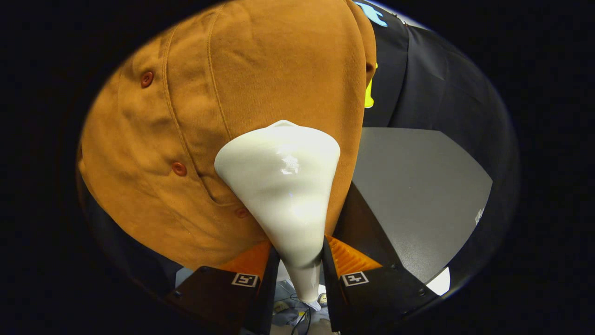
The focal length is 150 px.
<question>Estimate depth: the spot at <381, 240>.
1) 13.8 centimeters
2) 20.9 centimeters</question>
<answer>1</answer>
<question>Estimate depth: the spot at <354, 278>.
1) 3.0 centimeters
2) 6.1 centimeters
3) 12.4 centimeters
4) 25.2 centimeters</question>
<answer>2</answer>
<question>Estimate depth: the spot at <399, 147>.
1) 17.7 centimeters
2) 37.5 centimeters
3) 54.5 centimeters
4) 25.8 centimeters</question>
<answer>4</answer>
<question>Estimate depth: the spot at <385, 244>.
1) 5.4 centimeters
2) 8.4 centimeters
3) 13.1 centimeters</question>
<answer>3</answer>
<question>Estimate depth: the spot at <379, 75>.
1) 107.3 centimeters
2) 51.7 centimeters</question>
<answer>2</answer>
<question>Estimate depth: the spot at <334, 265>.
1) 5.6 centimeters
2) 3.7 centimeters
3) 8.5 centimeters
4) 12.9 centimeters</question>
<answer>3</answer>
